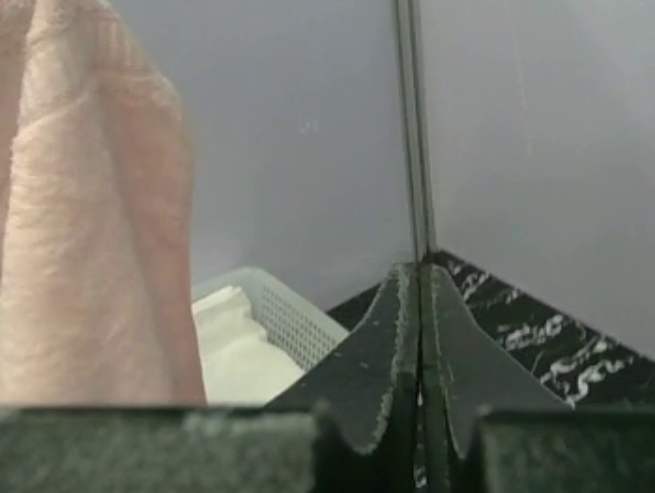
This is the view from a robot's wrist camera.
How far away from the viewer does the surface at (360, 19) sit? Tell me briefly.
Relative to the camera, the surface at (360, 19) sits at a depth of 102.8 centimetres.
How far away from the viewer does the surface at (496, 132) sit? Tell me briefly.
Relative to the camera, the surface at (496, 132) sits at a depth of 101.5 centimetres.
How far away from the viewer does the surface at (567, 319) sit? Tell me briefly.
Relative to the camera, the surface at (567, 319) sits at a depth of 103.7 centimetres.
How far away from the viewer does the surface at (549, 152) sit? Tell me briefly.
Relative to the camera, the surface at (549, 152) sits at a depth of 94.4 centimetres.
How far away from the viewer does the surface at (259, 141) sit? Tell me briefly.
Relative to the camera, the surface at (259, 141) sits at a depth of 101.8 centimetres.
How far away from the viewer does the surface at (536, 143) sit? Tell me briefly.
Relative to the camera, the surface at (536, 143) sits at a depth of 95.8 centimetres.
